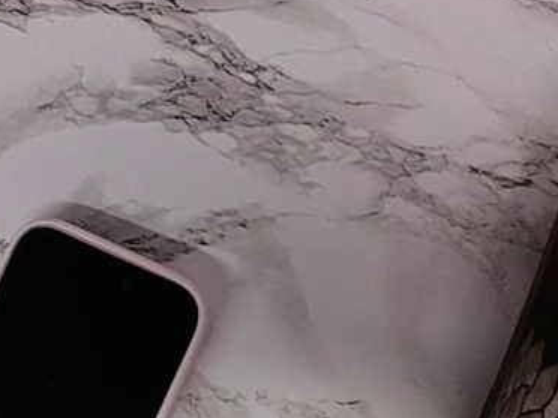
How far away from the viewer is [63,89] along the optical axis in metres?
0.189

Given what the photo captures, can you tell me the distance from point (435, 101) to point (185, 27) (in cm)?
10.5

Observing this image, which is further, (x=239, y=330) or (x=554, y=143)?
(x=554, y=143)

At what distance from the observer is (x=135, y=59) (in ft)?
0.640

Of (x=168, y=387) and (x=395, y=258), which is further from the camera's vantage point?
(x=395, y=258)

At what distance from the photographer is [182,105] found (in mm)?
192

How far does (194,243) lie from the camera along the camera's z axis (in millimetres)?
179

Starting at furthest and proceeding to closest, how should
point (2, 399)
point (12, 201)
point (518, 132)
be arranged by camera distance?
point (518, 132), point (12, 201), point (2, 399)

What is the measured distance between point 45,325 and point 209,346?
0.056 metres

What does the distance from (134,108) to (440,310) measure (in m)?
0.137

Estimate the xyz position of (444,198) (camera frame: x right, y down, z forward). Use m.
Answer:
(0.064, -0.005, 0.193)

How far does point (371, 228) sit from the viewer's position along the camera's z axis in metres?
0.187

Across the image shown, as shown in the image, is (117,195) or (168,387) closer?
(168,387)

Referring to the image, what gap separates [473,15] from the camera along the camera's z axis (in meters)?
0.218

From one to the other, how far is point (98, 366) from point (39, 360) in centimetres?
2.1

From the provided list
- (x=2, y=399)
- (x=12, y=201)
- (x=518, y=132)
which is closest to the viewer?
(x=2, y=399)

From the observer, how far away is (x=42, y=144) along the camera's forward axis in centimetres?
18.3

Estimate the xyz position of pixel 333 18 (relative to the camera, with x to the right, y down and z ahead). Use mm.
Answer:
(24, -80, 208)

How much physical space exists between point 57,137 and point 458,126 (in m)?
0.158

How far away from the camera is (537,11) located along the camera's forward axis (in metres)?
0.224

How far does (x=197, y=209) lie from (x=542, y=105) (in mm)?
157

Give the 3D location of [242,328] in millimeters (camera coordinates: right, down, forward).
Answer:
(-12, 41, 174)

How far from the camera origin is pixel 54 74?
0.190 meters
